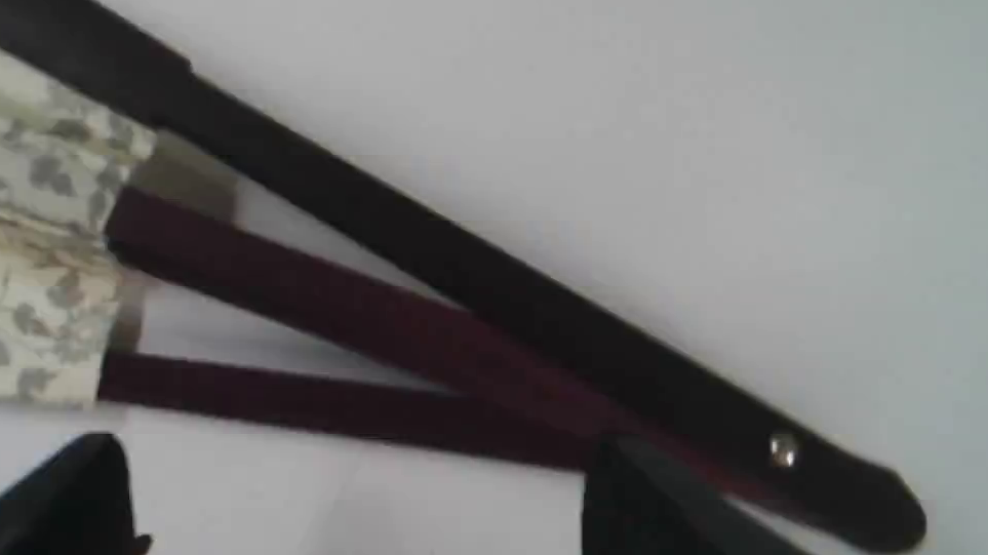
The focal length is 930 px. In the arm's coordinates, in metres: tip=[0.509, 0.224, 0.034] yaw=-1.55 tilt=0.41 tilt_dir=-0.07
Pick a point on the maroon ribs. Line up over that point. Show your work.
Maroon ribs: at (347, 317)
Going straight down, the gripper lands at: (343, 450)
Offset right in the image: about -0.001 m
Offset up in the image: about 0.024 m
Image right, in the arm's axes = (cos(yaw), sin(yaw)) = (cos(-1.55), sin(-1.55)) = (0.021, -1.000)
Image up, in the arm's axes = (-sin(yaw), cos(yaw)) = (1.000, 0.021)
Move = offset right * image right + offset up * image up = -0.001 * (0.021, -1.000) + 0.024 * (1.000, 0.021) = (0.024, 0.002) m
Target = tip + move = (0.509, 0.224) + (0.024, 0.002) = (0.533, 0.226) m
Distance to move = sqrt(0.024^2 + 0.002^2) = 0.024 m
Lined up already (within 0.02 m)? 0.024 >= 0.02, so no
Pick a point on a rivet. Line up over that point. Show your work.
Rivet: at (784, 449)
Going straight down, the gripper lands at: (343, 450)
Offset right in the image: about 0.069 m
Offset up in the image: about 0.004 m
Image right, in the arm's axes = (cos(yaw), sin(yaw)) = (cos(-1.55), sin(-1.55)) = (0.021, -1.000)
Image up, in the arm's axes = (-sin(yaw), cos(yaw)) = (1.000, 0.021)
Move = offset right * image right + offset up * image up = 0.069 * (0.021, -1.000) + 0.004 * (1.000, 0.021) = (0.005, -0.069) m
Target = tip + move = (0.509, 0.224) + (0.005, -0.069) = (0.514, 0.155) m
Distance to move = sqrt(0.005^2 + (-0.069)^2) = 0.069 m
Lined up already (within 0.02 m)? 0.069 >= 0.02, so no
